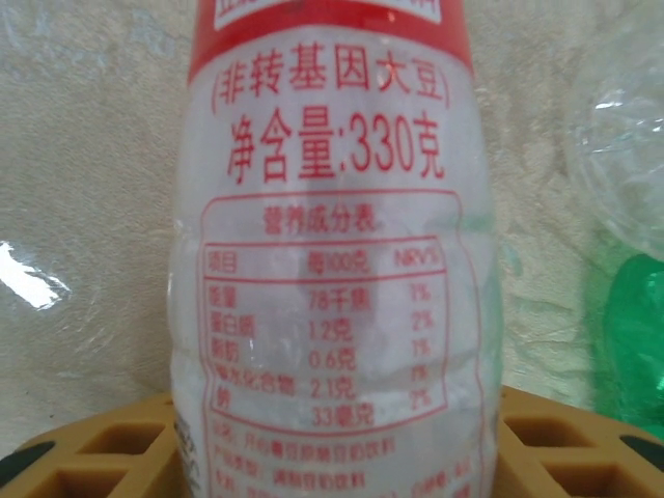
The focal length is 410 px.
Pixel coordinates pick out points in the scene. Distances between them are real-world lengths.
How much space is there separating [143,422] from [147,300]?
28 millimetres

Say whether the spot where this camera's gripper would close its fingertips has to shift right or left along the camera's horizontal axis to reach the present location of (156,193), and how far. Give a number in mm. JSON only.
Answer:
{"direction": "left", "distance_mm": 38}

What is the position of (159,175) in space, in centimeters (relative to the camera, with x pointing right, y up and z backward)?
(-3.7, 1.5, -8.8)

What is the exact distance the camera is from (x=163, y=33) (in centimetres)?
8.4

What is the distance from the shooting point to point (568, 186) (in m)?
0.117

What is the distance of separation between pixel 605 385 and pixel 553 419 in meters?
0.088

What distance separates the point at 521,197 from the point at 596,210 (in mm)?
28

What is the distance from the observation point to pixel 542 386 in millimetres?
127

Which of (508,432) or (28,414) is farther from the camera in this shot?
(28,414)

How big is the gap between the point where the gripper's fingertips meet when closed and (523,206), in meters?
0.074

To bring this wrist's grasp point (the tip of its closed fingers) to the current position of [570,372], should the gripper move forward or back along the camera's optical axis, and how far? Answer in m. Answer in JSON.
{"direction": "forward", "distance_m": 0.035}

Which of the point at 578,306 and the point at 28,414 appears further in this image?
the point at 578,306

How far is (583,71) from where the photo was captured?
11.3 centimetres

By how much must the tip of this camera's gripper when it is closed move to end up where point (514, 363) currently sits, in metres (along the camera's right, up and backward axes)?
(0.056, -0.001, -0.028)

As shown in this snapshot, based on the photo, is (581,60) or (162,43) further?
(581,60)

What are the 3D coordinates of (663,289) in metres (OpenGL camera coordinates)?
(0.088, -0.011, -0.104)

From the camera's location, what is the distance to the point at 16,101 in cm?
7.9

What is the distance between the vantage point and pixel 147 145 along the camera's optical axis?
3.39 inches

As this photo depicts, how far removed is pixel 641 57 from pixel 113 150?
0.145m

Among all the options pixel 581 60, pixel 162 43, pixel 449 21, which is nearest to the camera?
pixel 449 21

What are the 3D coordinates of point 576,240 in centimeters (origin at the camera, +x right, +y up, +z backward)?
(7.5, 0.2, -12.1)

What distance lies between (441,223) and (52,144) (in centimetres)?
7.8

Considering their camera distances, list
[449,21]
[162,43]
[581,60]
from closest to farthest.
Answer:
[449,21], [162,43], [581,60]

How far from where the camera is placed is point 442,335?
0.054m

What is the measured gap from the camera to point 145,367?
0.305 feet

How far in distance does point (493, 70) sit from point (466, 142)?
0.191 ft

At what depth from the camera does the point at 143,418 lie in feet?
0.237
